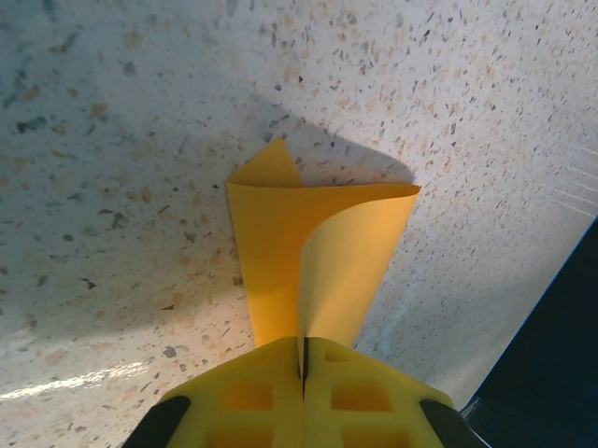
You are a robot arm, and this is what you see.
The camera sees the paper at (318, 261) at a depth of 0.114 m.
From where the picture was taken, pixel (96, 370) is about 0.087 m away.
Of pixel (76, 233) and pixel (287, 287), the one farther from the camera is pixel (287, 287).
Pixel (284, 162) has a depth from the camera of 0.093 m.
Straight-line distance, pixel (76, 233) to the paper at (318, 261): 0.067 m.
For pixel (285, 251) versus pixel (294, 383), the deeper object is pixel (285, 251).
